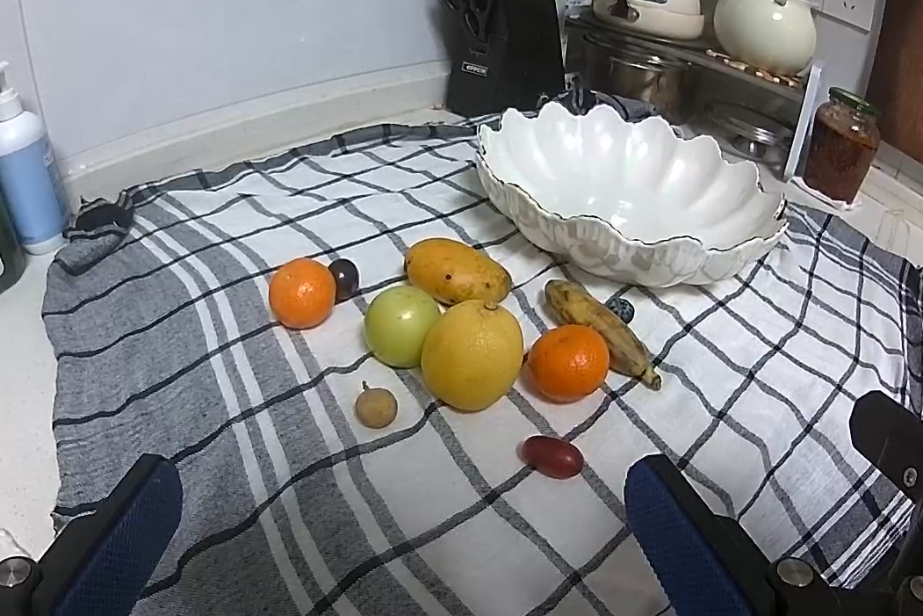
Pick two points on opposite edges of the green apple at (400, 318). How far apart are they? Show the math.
True size ≈ 4.9 cm
Endpoints: (382, 362), (415, 286)
Apparent size = √((415 - 382)² + (362 - 286)²) = 83 px
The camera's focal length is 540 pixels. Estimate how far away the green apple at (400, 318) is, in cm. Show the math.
Distance from the camera = focal length · true size / apparent size = 540 · 4.9 / 83 = 31.9 cm
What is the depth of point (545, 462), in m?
0.267
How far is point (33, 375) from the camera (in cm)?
32.2
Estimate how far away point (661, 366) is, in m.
0.332
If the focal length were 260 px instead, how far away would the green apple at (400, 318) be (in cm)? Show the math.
Distance from the camera = focal length · true size / apparent size = 260 · 4.9 / 83 = 15.3 cm
